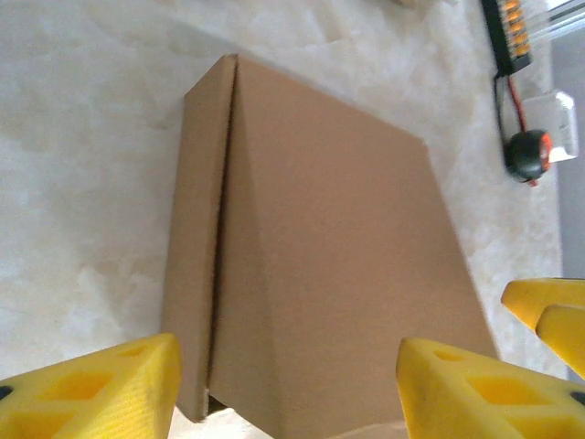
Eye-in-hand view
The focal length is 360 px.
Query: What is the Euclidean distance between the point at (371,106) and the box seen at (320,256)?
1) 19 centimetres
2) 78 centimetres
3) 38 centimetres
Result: 1
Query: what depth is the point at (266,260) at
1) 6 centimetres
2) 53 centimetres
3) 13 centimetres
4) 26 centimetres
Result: 3
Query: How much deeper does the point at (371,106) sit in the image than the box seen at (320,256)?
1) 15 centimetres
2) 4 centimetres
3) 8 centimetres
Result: 1
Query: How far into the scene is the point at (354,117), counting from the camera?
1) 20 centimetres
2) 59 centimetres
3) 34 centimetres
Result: 1
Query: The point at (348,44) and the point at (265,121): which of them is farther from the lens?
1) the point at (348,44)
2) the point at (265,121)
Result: 1
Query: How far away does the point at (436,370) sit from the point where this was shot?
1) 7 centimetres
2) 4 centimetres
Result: 1
